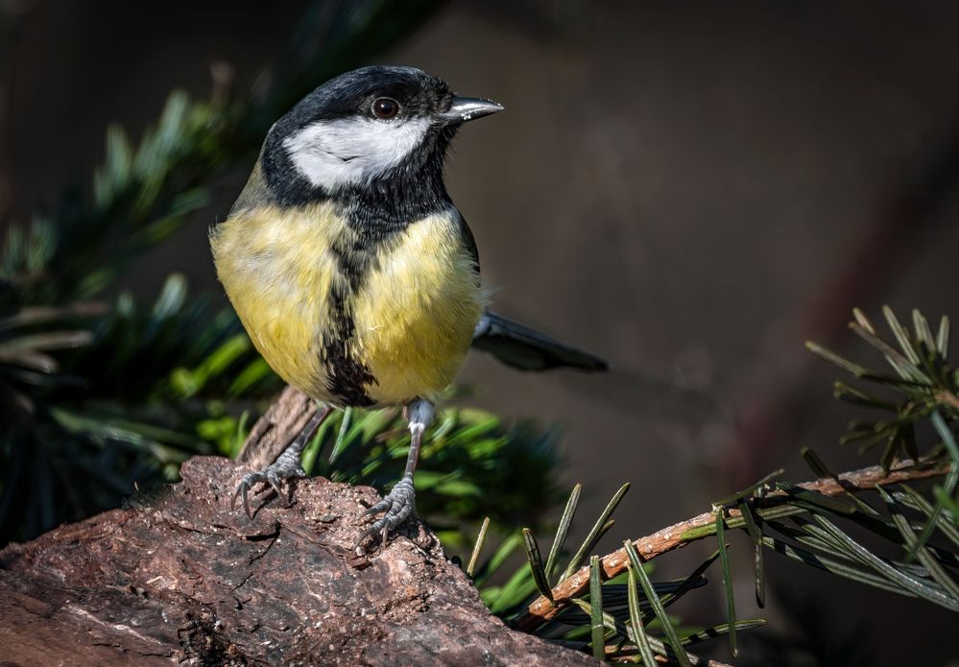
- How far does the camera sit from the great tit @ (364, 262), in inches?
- 11.3 in
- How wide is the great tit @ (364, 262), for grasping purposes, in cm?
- 5.1 cm
